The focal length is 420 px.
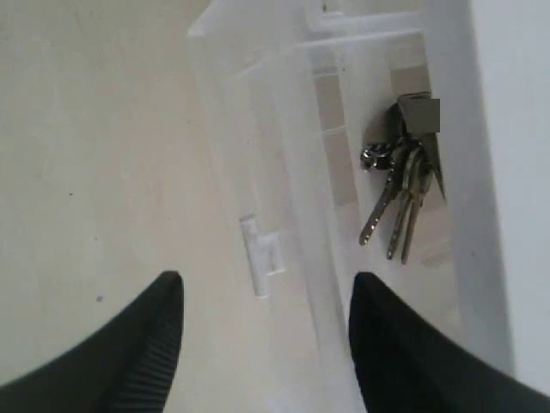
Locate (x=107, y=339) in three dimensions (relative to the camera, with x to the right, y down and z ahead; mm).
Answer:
(-31, 28, 80)

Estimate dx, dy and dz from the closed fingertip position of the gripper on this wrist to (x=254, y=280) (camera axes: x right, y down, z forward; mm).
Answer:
(-15, 44, 227)

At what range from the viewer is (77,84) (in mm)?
282

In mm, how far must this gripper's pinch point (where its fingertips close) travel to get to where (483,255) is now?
63

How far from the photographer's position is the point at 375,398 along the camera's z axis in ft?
0.329

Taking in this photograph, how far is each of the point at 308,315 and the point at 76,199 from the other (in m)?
0.211

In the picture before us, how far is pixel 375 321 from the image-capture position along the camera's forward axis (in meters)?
0.096

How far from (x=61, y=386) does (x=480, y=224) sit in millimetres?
110

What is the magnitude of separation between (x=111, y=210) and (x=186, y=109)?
9.0 cm

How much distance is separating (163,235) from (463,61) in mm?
247

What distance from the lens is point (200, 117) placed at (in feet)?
1.043

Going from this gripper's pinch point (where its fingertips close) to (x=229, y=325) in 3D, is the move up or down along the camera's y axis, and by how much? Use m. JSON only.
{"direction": "down", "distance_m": 0.078}

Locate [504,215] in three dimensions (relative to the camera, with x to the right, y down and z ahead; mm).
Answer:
(64, 7, 118)

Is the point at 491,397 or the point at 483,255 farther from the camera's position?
the point at 483,255

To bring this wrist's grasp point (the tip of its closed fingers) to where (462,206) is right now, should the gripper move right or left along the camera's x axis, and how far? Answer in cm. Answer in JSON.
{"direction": "right", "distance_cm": 5.7}

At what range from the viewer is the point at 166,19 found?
0.995 ft

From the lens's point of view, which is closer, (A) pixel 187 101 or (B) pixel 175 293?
(B) pixel 175 293

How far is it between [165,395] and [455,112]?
0.107 meters

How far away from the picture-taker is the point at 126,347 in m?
0.077

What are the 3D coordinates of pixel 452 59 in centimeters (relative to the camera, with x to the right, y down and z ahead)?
(4.9, -3.6, 11.8)

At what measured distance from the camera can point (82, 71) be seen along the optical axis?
0.283 metres

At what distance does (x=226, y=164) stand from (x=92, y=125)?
98mm

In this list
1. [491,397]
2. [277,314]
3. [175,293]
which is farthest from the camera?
[277,314]

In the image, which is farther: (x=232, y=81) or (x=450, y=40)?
(x=232, y=81)

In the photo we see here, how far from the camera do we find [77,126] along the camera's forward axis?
0.283 m

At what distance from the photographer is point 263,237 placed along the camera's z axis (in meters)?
0.344

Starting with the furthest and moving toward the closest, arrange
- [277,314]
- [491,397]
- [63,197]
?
[277,314]
[63,197]
[491,397]
